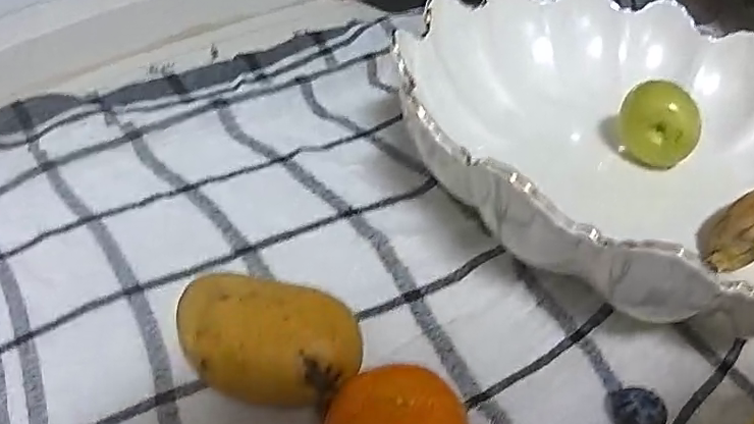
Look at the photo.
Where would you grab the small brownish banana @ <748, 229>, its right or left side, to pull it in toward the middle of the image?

Left

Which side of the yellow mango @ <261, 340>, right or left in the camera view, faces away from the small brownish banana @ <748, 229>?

Left

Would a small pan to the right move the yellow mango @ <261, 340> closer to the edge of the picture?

Yes

